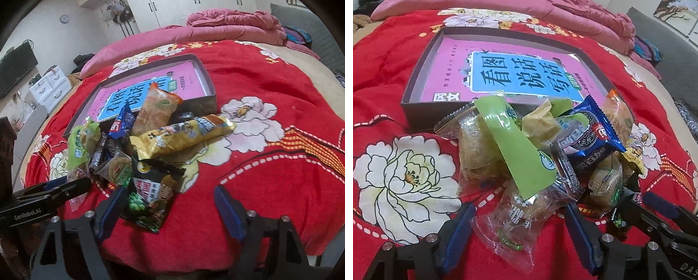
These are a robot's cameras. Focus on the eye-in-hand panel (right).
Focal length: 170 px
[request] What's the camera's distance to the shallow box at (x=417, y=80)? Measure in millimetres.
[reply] 150 millimetres from the camera.
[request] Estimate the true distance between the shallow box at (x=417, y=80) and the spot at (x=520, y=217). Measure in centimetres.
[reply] Approximately 17.7 centimetres.
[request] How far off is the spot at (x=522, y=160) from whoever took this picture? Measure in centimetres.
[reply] It's 10.3 centimetres away.
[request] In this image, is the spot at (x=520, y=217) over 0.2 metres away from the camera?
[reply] No
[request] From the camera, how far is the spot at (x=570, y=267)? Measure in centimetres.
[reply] I'd say 10.4 centimetres.
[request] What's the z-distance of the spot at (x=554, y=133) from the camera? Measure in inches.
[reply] It's 4.8 inches away.
